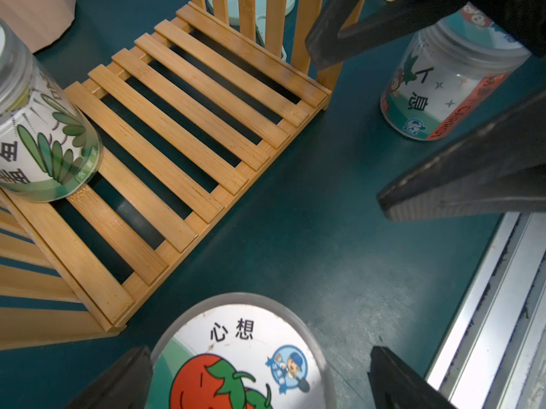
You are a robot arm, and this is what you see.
depth from camera for the carrot jar at 440,84
Give it in cm.
Answer: The distance from the camera to the carrot jar at 440,84 is 19.8 centimeters.
From this vantage point, how far off is pixel 142,273 in cm?
Answer: Pixel 142,273 is at a depth of 16.2 centimeters.
Seen from the camera, which is farther off, the shelf at 184,117 or pixel 141,360?
Answer: Of the shelf at 184,117 and pixel 141,360, the one with the larger depth is the shelf at 184,117.
What depth would a depth sensor at the camera report for pixel 509,359 in cm?
Answer: From where the picture was taken, pixel 509,359 is about 17.8 centimeters away.
In this photo, does the tomato lid at 238,357 lie less than 4 centimeters from the point the shot was taken from? Reply YES or NO.
Answer: NO
Estimate the distance from the camera to pixel 295,52. Give it in cm.
Answer: Measured from the camera, pixel 295,52 is 24.7 centimeters away.
